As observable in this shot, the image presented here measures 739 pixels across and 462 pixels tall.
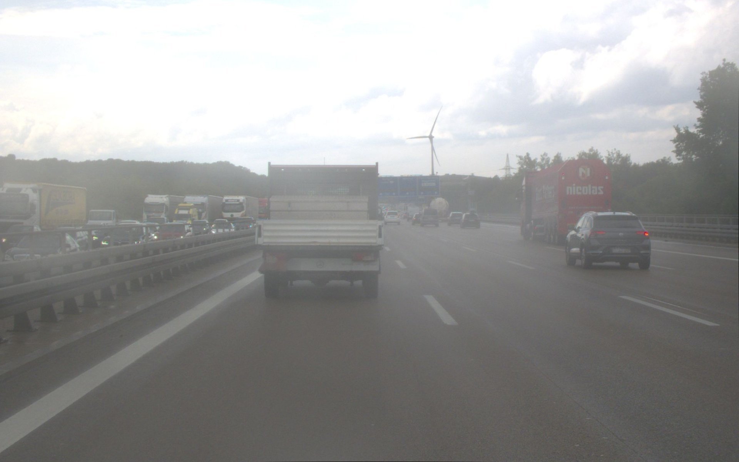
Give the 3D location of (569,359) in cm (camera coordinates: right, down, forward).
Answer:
(208, 136, 1361)

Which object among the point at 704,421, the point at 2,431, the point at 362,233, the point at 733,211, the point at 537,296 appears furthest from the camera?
the point at 733,211

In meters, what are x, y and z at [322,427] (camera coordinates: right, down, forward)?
(-0.31, 1.40, 9.27)

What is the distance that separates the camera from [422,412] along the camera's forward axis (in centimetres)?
1014

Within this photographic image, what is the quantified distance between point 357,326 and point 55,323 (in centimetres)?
393

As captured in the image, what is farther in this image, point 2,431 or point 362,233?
point 362,233

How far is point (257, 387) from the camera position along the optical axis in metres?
11.4

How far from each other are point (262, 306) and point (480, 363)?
26.4 feet

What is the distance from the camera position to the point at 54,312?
1675 cm

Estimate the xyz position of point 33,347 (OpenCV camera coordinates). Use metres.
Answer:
(-3.49, 1.25, 13.82)

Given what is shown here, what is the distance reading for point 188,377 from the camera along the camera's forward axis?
40.4 ft

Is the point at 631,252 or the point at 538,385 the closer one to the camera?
the point at 538,385

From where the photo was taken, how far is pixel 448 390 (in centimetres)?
1133

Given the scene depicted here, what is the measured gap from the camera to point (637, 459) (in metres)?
8.29

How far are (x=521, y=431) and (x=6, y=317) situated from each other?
6072mm

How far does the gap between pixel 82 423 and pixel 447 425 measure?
8.58 ft

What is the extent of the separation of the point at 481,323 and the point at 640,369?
17.1 ft

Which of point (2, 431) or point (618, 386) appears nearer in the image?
point (2, 431)

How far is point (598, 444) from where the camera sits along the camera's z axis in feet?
28.5

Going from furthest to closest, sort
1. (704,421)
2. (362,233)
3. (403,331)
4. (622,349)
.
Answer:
(362,233) > (403,331) > (622,349) > (704,421)

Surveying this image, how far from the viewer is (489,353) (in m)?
14.3

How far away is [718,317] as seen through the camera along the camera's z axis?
19.3m

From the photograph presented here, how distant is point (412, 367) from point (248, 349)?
235cm
